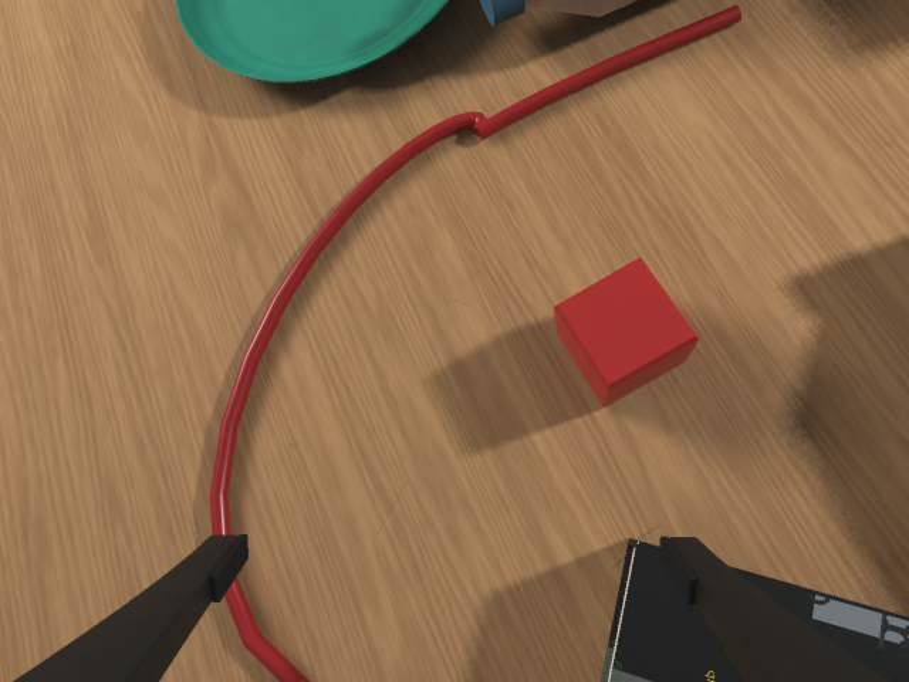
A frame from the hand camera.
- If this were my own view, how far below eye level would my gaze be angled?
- 70°
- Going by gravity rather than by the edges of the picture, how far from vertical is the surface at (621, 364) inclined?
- 90°
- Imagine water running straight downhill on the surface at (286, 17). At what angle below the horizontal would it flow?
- 0°
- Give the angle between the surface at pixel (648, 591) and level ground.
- 0°
